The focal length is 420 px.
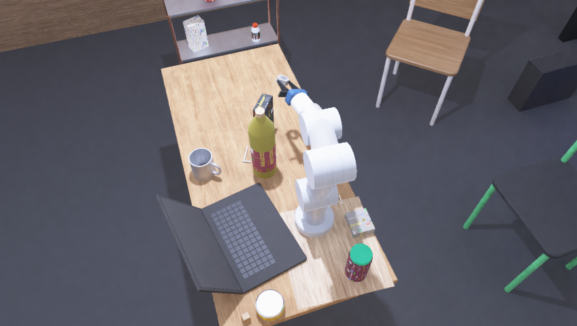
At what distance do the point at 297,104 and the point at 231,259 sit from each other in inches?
21.00

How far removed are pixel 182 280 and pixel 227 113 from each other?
3.235 feet

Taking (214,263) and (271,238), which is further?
(271,238)

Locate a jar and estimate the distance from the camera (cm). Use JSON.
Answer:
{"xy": [358, 262], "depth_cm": 119.9}

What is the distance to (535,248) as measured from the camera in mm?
2292

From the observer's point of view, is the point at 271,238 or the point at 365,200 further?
the point at 365,200

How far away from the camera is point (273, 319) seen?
4.026 feet

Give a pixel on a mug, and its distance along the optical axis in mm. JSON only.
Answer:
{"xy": [201, 159], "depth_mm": 1561}

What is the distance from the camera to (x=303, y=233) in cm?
139.5

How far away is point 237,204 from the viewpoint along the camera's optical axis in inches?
57.47

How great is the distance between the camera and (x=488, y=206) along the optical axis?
8.050 feet

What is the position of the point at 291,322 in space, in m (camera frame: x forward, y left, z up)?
(2.068, -0.015, -0.781)

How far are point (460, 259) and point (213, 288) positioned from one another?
1.584m

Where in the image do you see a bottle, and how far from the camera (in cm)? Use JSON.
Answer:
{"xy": [262, 145], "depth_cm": 138.3}

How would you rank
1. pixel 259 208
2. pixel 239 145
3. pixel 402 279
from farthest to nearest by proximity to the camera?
pixel 402 279 → pixel 239 145 → pixel 259 208

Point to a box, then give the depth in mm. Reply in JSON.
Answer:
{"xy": [359, 223], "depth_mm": 1396}

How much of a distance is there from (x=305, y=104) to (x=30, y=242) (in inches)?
74.52

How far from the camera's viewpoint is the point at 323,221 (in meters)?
1.387

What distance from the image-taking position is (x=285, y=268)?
132.1 cm

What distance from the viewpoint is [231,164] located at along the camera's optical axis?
1.579m

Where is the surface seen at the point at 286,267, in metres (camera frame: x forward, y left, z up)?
(1.322, 0.007, -0.329)
